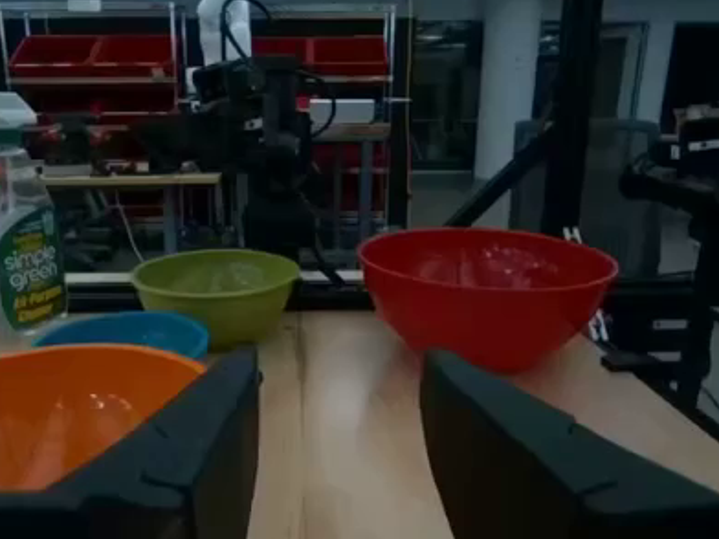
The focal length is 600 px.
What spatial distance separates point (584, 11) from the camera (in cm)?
71.4

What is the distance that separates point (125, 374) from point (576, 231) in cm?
57.8

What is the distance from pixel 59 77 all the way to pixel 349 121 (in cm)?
181.2

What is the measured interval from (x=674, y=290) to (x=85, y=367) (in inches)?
29.41

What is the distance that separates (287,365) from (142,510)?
23.05 inches

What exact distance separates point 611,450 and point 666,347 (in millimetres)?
854

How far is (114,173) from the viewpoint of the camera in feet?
8.868

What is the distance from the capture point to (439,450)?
9.7cm

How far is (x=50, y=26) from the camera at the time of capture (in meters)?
3.600

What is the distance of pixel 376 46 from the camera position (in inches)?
139.79

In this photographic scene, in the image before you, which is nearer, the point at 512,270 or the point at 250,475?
the point at 250,475

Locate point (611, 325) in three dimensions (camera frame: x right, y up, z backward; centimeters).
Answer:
(32.2, -7.2, -79.8)

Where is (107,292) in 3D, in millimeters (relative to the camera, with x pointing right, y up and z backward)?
(-344, -31, -778)

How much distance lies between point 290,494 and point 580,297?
29.5cm

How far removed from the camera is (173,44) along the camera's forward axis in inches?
133.97

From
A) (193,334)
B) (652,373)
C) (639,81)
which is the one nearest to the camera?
(193,334)

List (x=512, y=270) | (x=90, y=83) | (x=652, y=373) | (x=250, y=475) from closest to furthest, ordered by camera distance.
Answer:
1. (x=250, y=475)
2. (x=652, y=373)
3. (x=512, y=270)
4. (x=90, y=83)

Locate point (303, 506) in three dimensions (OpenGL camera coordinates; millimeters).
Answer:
(-39, -163, -404)

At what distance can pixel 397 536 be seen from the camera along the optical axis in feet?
1.243

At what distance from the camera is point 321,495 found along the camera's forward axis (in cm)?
41.6

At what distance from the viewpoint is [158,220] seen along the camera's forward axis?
3.446 metres

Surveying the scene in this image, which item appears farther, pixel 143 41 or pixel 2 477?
pixel 143 41
